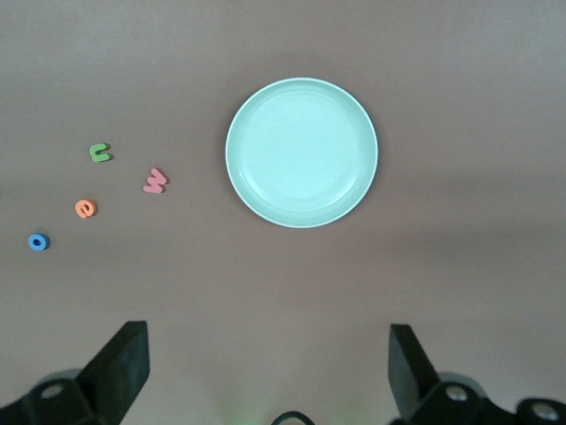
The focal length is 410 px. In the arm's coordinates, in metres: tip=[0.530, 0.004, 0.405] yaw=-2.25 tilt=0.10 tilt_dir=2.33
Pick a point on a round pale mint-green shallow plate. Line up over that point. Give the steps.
Round pale mint-green shallow plate: at (302, 139)
Going straight down, the gripper lands at: (292, 164)
Gap right in the image ~ 0.014 m
Gap up in the image ~ 0.035 m
Image right, in the arm's axes = (cos(yaw), sin(yaw)) = (cos(-2.25), sin(-2.25)) = (-0.628, -0.778)
Image up, in the arm's axes = (-sin(yaw), cos(yaw)) = (0.778, -0.628)
Move = gap right * image right + gap up * image up = 0.014 * (-0.628, -0.778) + 0.035 * (0.778, -0.628) = (0.018, -0.033) m
New position = tip + move = (0.530, 0.004) + (0.018, -0.033) = (0.548, -0.029) m
Distance to move = sqrt(0.018**2 + (-0.033)**2) = 0.038 m
Lined up before moving (within 0.02 m)? 0.038 >= 0.02, so no
